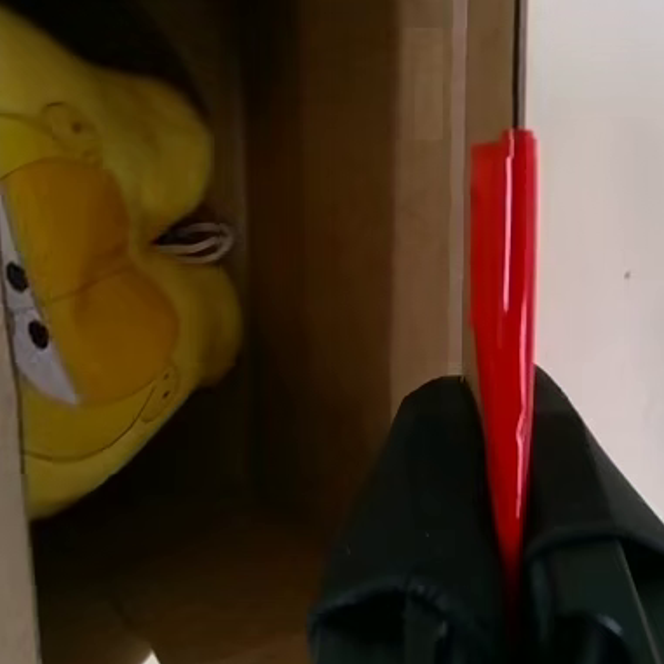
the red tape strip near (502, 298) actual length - 1.6 in
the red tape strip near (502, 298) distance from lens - 2.6 in
